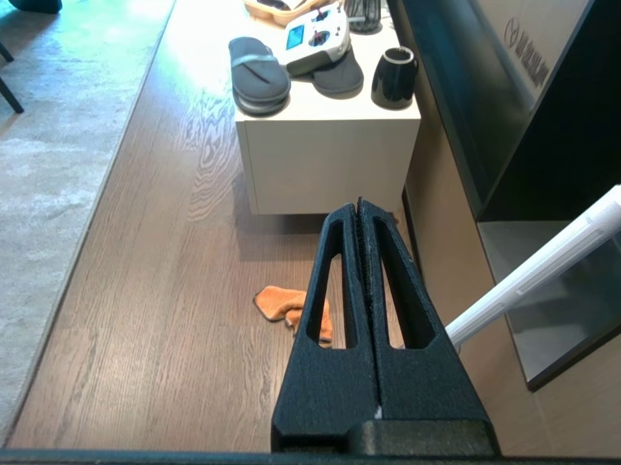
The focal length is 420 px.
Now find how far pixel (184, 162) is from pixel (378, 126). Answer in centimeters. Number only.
72.5
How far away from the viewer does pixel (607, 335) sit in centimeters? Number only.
41.4
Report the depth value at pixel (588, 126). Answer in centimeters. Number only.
54.4
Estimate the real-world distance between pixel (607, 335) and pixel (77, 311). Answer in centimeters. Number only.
106.8
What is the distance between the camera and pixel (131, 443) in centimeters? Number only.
87.8
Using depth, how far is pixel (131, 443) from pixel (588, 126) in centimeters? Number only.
100.8
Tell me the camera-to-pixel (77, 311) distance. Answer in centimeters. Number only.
102.6
